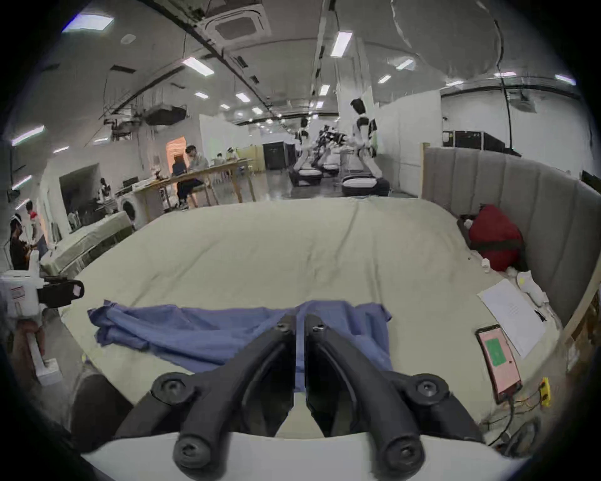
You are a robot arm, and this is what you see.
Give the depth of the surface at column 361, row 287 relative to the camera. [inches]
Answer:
About 14.4 in
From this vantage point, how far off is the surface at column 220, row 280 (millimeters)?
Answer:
About 421 mm
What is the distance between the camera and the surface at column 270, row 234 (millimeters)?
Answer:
About 649 mm
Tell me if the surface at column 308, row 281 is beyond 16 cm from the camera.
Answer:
Yes
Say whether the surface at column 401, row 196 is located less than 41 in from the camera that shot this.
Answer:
No
